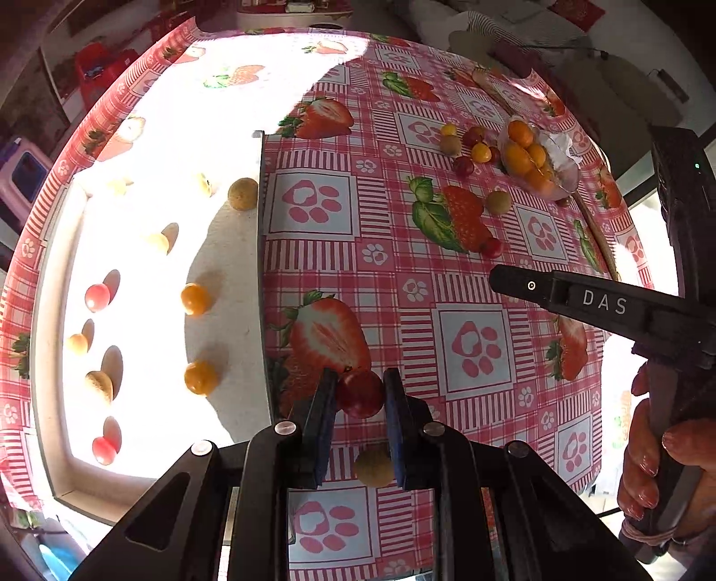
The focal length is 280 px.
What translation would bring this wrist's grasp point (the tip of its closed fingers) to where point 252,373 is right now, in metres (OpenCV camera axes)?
(-0.068, 0.009, 0.033)

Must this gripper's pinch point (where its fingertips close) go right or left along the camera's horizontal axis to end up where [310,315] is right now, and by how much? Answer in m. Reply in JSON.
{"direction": "left", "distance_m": 0.033}

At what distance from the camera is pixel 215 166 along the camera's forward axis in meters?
0.20

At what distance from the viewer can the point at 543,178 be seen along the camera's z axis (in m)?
0.23

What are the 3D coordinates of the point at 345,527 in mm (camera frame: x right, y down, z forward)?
(-10, 153, 145)

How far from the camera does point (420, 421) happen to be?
84mm

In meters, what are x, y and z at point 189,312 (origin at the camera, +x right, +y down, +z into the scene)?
(-0.109, 0.005, 0.153)

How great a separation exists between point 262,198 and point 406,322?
14.2 centimetres

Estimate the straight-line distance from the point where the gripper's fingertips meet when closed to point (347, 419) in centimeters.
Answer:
5.6

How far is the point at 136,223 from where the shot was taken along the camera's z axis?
169 millimetres

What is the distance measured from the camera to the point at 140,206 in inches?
6.82

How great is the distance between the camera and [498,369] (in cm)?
20.1

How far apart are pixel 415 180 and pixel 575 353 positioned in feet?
0.80

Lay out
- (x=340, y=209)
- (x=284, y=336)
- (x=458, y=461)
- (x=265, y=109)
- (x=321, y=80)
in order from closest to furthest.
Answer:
(x=458, y=461), (x=284, y=336), (x=340, y=209), (x=265, y=109), (x=321, y=80)

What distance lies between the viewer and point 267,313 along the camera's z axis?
0.586 ft

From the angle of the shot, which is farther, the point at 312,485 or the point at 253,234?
the point at 253,234

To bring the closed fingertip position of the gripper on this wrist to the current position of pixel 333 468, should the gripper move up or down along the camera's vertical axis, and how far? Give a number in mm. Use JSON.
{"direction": "down", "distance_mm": 72}

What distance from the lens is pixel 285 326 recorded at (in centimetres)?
17.9

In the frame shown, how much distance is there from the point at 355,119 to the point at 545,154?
26.0 centimetres

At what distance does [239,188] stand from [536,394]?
11.77 inches

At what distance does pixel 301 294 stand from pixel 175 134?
241 millimetres

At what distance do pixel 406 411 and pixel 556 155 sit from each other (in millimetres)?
409

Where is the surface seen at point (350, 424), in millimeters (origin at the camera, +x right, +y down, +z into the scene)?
(-6, 78, 169)

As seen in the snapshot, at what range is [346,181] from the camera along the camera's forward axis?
0.733ft

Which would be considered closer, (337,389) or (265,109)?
(337,389)

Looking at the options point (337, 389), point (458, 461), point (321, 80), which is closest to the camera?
point (458, 461)

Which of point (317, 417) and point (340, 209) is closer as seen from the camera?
point (317, 417)
